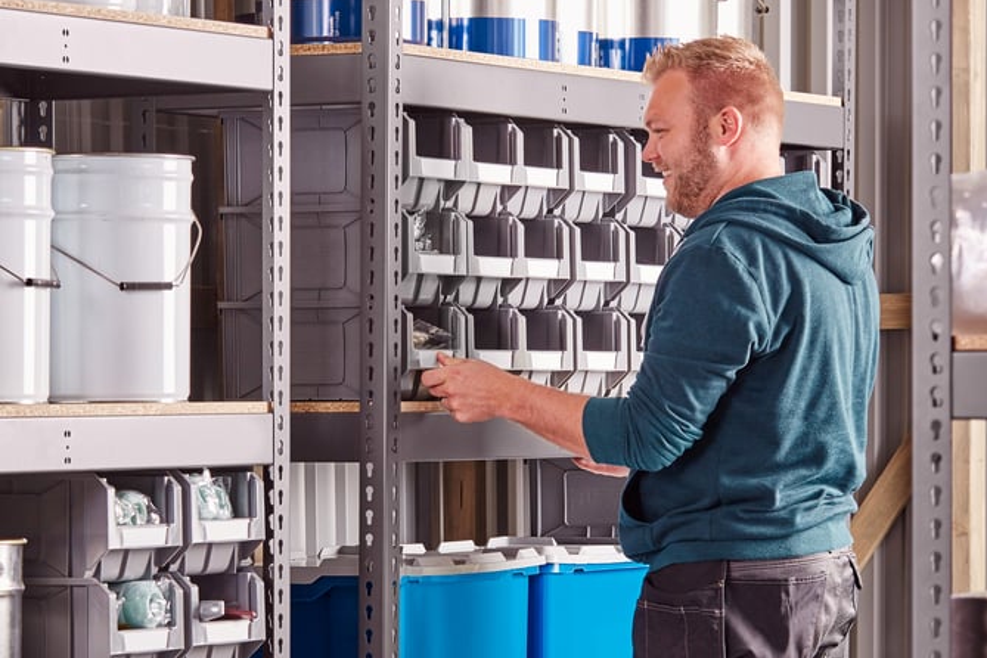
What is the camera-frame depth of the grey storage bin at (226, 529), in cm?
714.7
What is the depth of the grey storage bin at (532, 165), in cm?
849.6
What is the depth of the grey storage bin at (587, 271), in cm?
879.9
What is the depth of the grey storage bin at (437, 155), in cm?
805.1
